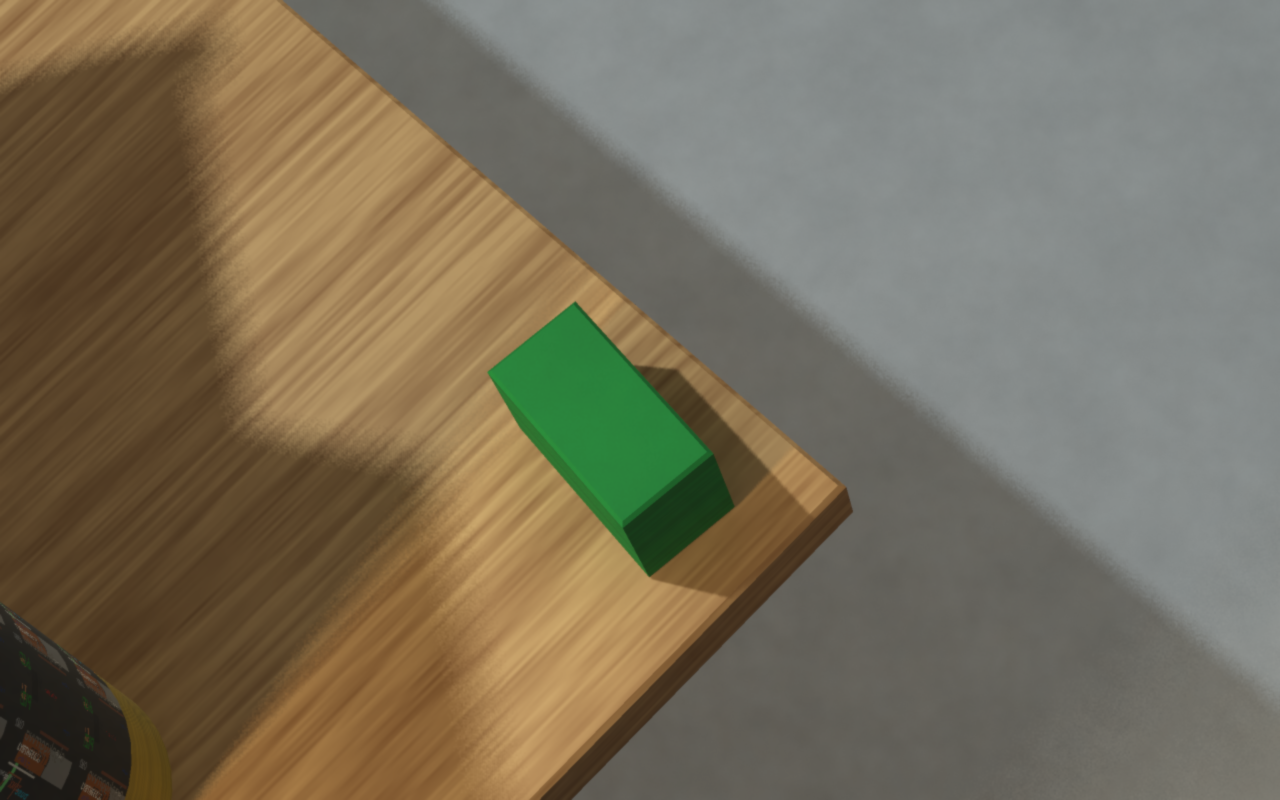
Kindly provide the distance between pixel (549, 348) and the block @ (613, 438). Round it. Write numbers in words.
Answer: four centimetres
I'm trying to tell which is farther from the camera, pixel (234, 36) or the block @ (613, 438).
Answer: pixel (234, 36)
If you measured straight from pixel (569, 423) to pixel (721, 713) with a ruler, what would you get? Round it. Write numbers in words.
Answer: ninety-two centimetres
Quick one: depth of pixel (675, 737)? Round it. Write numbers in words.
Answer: one hundred seventy-two centimetres
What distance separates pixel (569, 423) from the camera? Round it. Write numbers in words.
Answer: eighty-three centimetres
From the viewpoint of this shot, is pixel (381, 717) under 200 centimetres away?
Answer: yes
